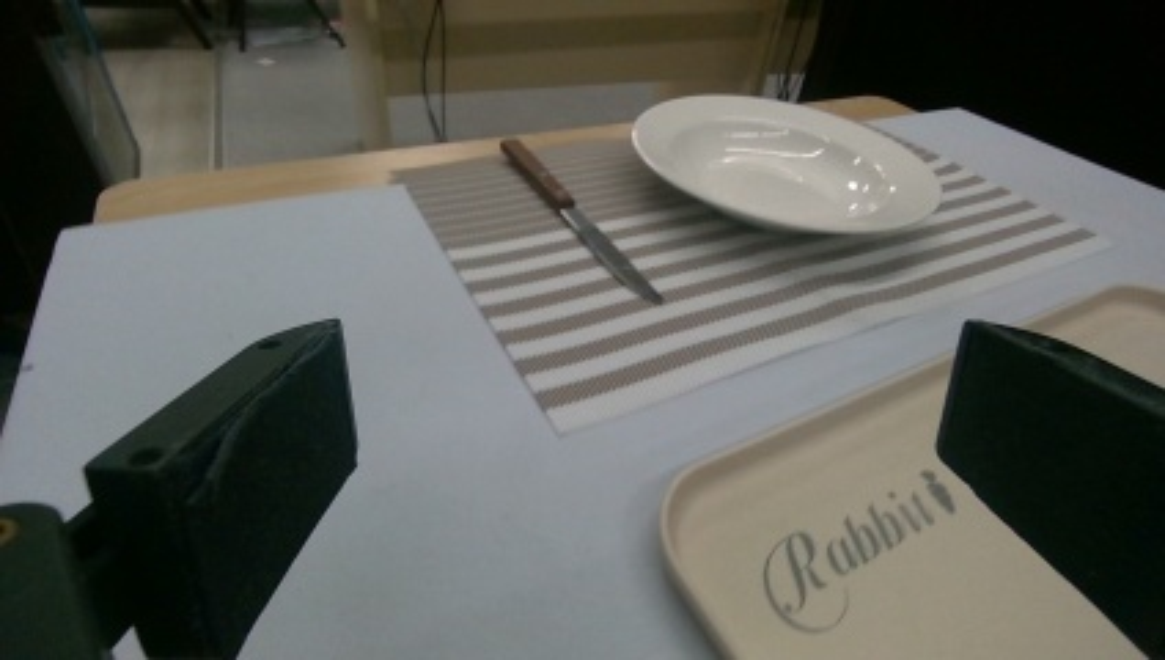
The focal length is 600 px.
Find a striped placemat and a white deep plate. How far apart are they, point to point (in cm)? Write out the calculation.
Striped placemat: at (770, 292), depth ≈ 34.6 cm
White deep plate: at (778, 160), depth ≈ 47.0 cm
Offset across the image ≈ 12.1 cm
Depth offset = 47.0 − 34.6 = 12.4 cm
Distance = √(offset across the image² + depth offset²) = √(12.1² + 12.4²) = 17.3 cm
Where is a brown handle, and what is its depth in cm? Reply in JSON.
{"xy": [520, 155], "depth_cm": 44.2}
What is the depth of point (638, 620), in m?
0.195
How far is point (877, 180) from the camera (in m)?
0.426
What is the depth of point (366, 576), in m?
0.199
